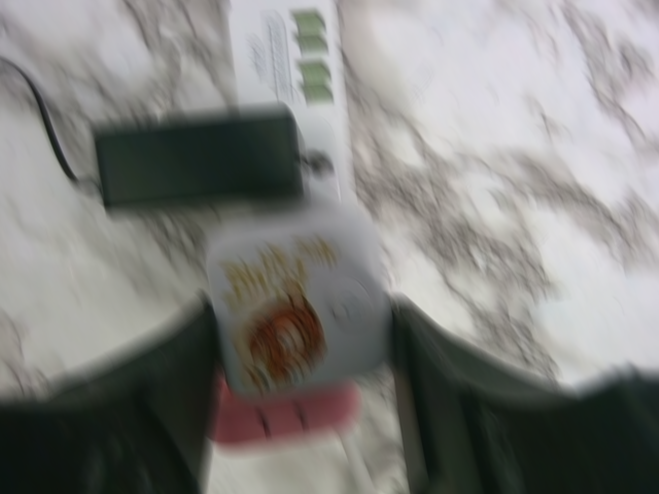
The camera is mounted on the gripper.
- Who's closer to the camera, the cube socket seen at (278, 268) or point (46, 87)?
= cube socket seen at (278, 268)
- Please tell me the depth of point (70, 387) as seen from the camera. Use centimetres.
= 7.1
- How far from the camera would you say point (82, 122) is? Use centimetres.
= 20.0
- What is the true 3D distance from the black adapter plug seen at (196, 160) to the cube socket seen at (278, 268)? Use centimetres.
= 4.8
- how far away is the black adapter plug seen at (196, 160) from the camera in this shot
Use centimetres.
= 13.7
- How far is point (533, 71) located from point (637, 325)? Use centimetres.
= 16.7
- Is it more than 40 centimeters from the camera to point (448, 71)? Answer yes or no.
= no
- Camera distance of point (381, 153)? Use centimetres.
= 22.0
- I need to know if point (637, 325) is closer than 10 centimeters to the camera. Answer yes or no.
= no
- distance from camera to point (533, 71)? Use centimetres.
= 22.7
